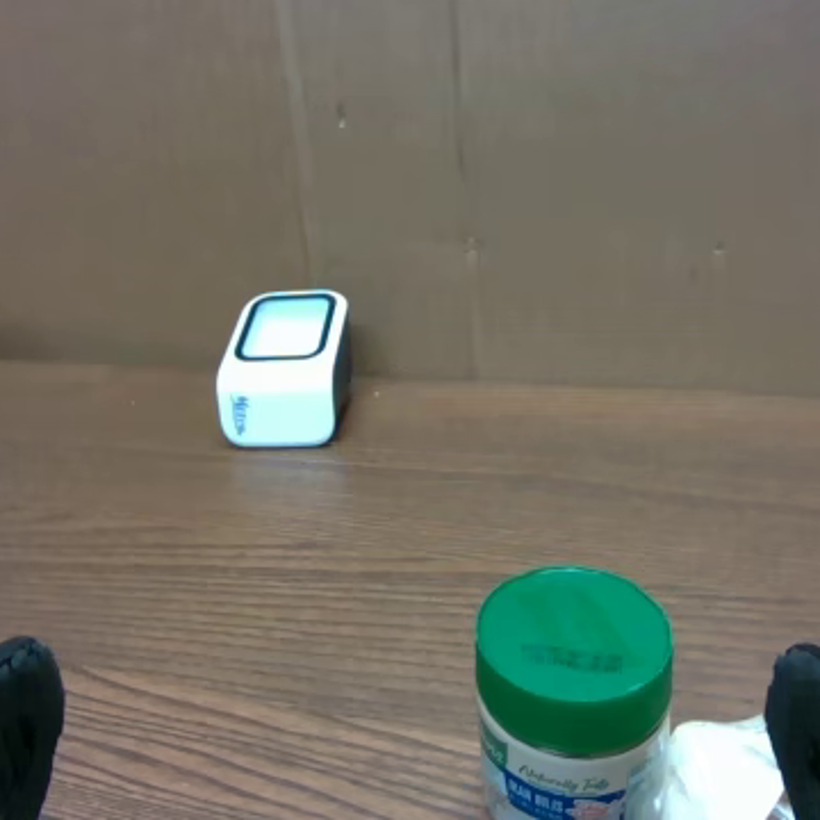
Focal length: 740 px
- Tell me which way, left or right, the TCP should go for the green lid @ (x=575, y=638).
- Right.
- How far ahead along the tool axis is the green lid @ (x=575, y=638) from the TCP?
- Approx. 116 millimetres.
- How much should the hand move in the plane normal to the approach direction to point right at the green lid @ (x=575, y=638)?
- Right: 50 millimetres, down: 98 millimetres.
